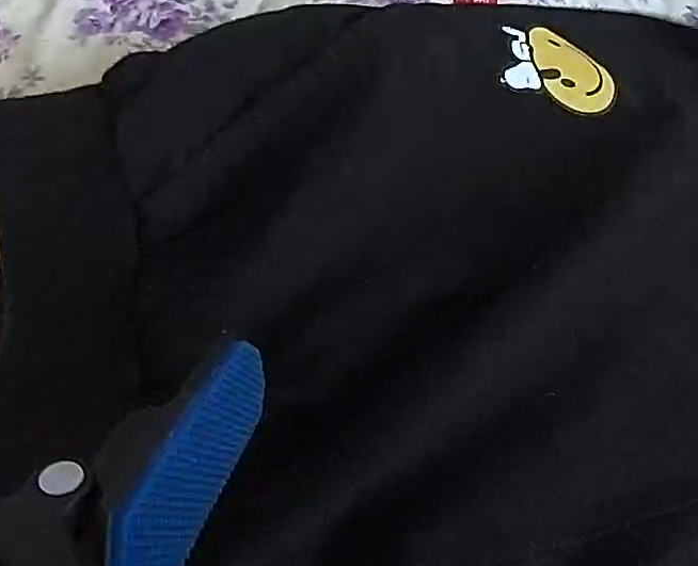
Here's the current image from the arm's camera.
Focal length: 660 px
### does the spot at (122, 489) exceed 20 cm in distance from the camera
Return a boolean.
false

### Please compute the straight-line distance between the spot at (122, 489) and the spot at (459, 453). Use centimeters. Roughly is fine.
Somewhere around 8 cm.

### How far does the spot at (339, 79) lie from the point of view of this shot? Use centimeters. Roughly is fine.
18 cm, roughly.

### Depth to the spot at (437, 542), please. Use centimeters. Roughly is fine.
The depth is 13 cm.

